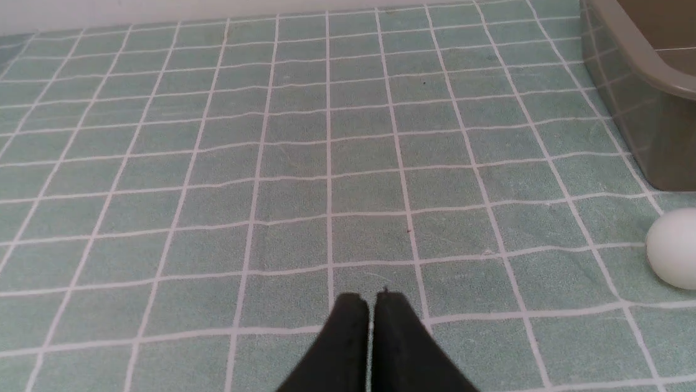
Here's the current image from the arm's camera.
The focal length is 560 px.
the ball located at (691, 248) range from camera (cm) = 26.2
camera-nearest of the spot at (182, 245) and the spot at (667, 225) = spot at (667, 225)
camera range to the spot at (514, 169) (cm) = 35.7
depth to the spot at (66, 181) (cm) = 38.0
